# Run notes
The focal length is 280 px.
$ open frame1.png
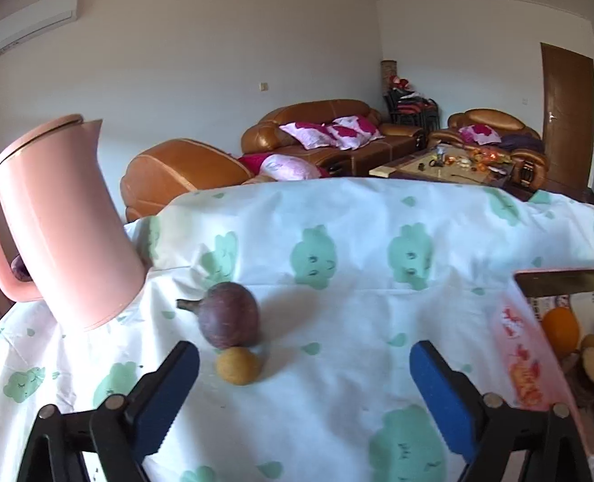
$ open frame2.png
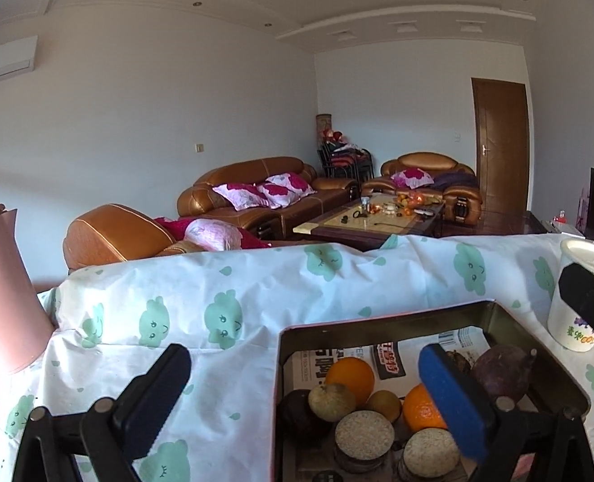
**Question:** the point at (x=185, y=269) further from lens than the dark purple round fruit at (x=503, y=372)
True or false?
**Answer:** true

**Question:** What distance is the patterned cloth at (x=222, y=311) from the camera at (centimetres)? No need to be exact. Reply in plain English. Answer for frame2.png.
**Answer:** 28 centimeters, roughly.

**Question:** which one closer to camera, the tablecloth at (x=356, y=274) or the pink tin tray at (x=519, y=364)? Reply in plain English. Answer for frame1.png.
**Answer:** The pink tin tray is nearer the lens.

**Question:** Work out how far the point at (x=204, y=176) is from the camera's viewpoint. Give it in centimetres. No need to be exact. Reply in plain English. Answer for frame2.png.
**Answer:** Roughly 268 centimeters from the viewpoint.

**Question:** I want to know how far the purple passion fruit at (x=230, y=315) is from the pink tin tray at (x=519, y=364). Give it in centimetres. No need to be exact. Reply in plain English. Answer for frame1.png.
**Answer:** Straight line: 19 centimeters.

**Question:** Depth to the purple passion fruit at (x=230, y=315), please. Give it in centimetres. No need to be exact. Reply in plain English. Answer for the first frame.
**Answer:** 17 centimeters from the camera.

